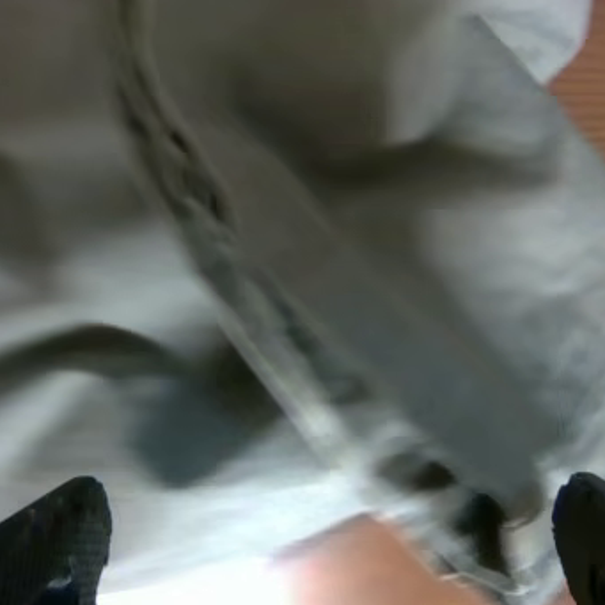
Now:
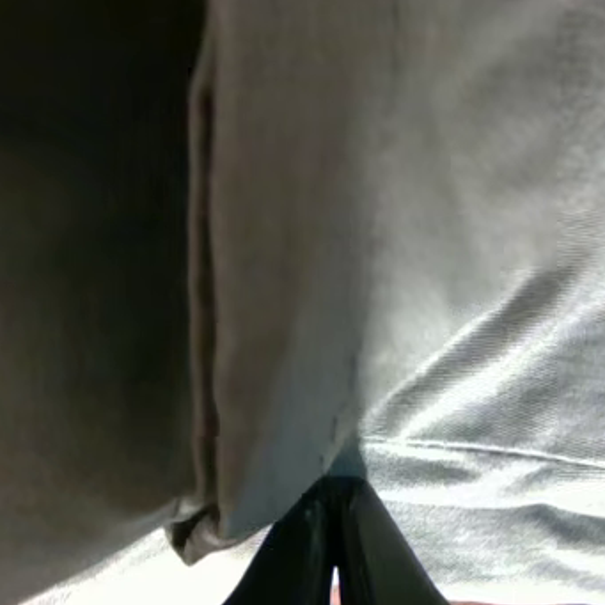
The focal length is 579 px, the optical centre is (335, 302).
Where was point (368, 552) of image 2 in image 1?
on the gripper
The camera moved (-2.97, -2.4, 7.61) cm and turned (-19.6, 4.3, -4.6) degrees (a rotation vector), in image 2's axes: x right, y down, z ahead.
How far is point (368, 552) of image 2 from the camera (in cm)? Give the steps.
In image 1: it moves with the camera, so can't triangulate
Depth ≈ 6.6 cm
